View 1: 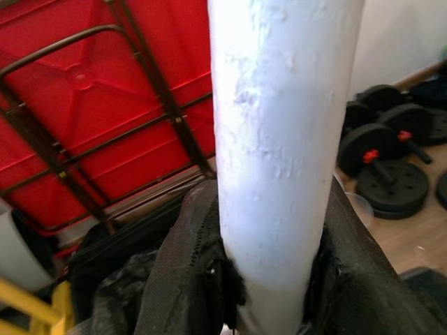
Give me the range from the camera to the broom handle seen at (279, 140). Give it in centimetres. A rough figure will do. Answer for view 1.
The camera sees the broom handle seen at (279, 140) at a depth of 6 cm.
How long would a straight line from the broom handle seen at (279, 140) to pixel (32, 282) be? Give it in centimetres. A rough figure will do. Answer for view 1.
Measured in 3D, the distance from the broom handle seen at (279, 140) to pixel (32, 282) is 107 cm.
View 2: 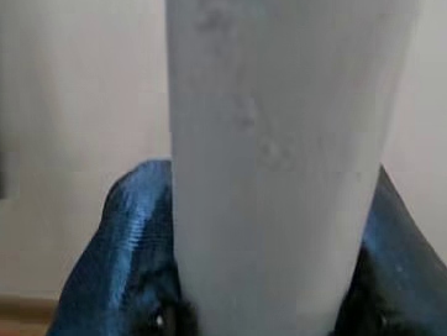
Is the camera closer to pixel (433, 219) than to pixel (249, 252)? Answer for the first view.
no
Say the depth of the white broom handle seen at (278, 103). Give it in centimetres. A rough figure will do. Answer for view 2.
Relative to the camera, the white broom handle seen at (278, 103) sits at a depth of 6 cm.
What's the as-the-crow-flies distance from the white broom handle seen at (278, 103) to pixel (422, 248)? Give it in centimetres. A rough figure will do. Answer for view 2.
As the crow flies, the white broom handle seen at (278, 103) to pixel (422, 248) is 3 cm.
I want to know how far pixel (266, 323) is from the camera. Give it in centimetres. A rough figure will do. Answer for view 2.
Pixel (266, 323) appears at a camera distance of 6 cm.
